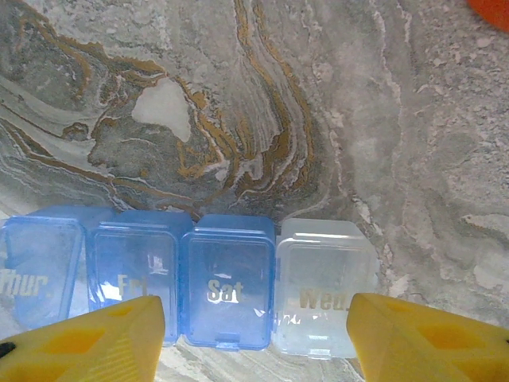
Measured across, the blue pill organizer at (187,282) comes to 3 cm.
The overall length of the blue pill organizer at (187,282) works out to 4 cm.
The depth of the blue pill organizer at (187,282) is 9 cm.
